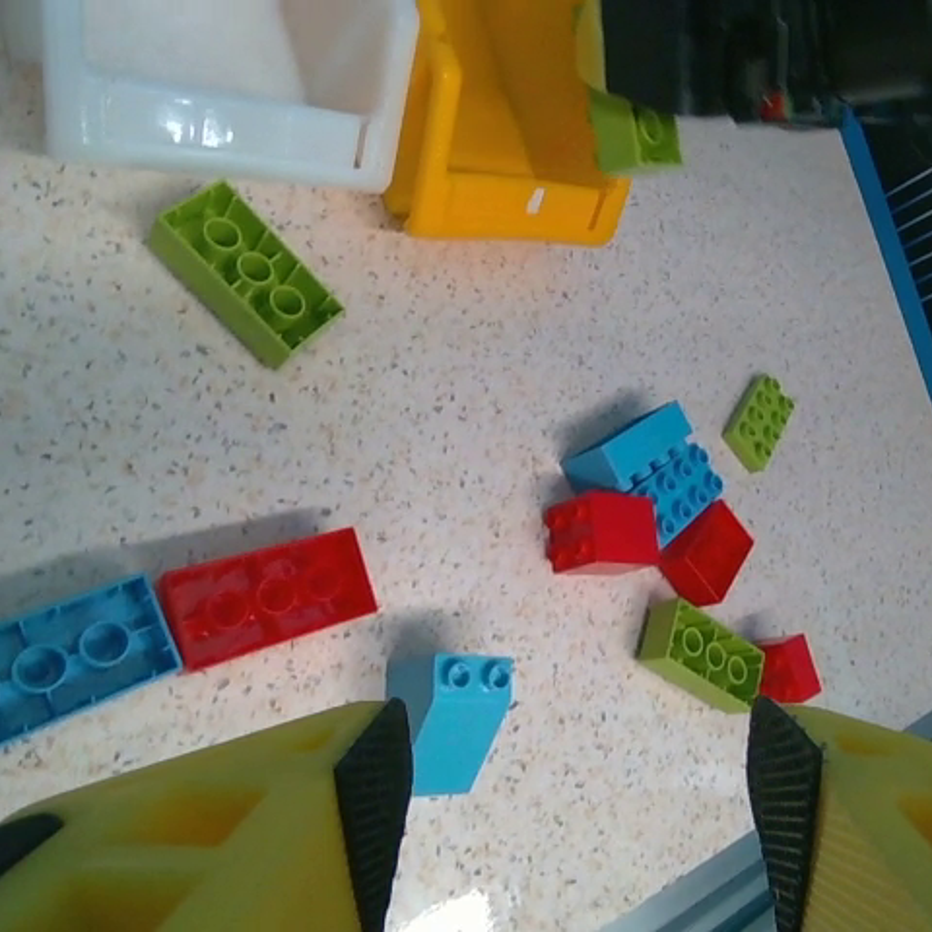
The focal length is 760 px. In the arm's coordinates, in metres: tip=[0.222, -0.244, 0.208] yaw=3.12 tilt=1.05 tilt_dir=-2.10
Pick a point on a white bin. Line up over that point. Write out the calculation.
White bin: at (164, 115)
Going straight down, the gripper lands at: (182, 757)
Error right in the image ≈ -0.053 m
Error up in the image ≈ 0.198 m
Image right, in the arm's axes = (cos(yaw), sin(yaw)) = (cos(3.12), sin(3.12)) = (-1.000, 0.022)
Image up, in the arm's axes = (-sin(yaw), cos(yaw)) = (-0.022, -1.000)
Move = error right · image right + error up · image up = -0.053 · (-1.000, 0.022) + 0.198 · (-0.022, -1.000) = (0.049, -0.199) m
Target = tip + move = (0.222, -0.244) + (0.049, -0.199) = (0.271, -0.443) m
Length of the move = √(0.049² + (-0.199)²) = 0.205 m
Already lined up (within 0.02 m)? 0.205 ≥ 0.02, so no
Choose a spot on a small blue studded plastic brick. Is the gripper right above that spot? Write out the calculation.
Small blue studded plastic brick: at (680, 490)
Going straight down, the gripper lands at: (182, 757)
Error right in the image ≈ 0.205 m
Error up in the image ≈ 0.131 m
Image right, in the arm's axes = (cos(yaw), sin(yaw)) = (cos(3.12), sin(3.12)) = (-1.000, 0.022)
Image up, in the arm's axes = (-sin(yaw), cos(yaw)) = (-0.022, -1.000)
Move = error right · image right + error up · image up = 0.205 · (-1.000, 0.022) + 0.131 · (-0.022, -1.000) = (-0.208, -0.126) m
Target = tip + move = (0.222, -0.244) + (-0.208, -0.126) = (0.014, -0.370) m
Length of the move = √((-0.208)² + (-0.126)²) = 0.243 m
Lined up (within 0.02 m)? 0.243 ≥ 0.02, so no
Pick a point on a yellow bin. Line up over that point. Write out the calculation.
Yellow bin: at (496, 146)
Going straight down, the gripper lands at: (182, 757)
Error right in the image ≈ 0.094 m
Error up in the image ≈ 0.304 m
Image right, in the arm's axes = (cos(yaw), sin(yaw)) = (cos(3.12), sin(3.12)) = (-1.000, 0.022)
Image up, in the arm's axes = (-sin(yaw), cos(yaw)) = (-0.022, -1.000)
Move = error right · image right + error up · image up = 0.094 · (-1.000, 0.022) + 0.304 · (-0.022, -1.000) = (-0.101, -0.302) m
Target = tip + move = (0.222, -0.244) + (-0.101, -0.302) = (0.121, -0.546) m
Length of the move = √((-0.101)² + (-0.302)²) = 0.318 m
Already lined up (within 0.02 m)? 0.318 ≥ 0.02, so no
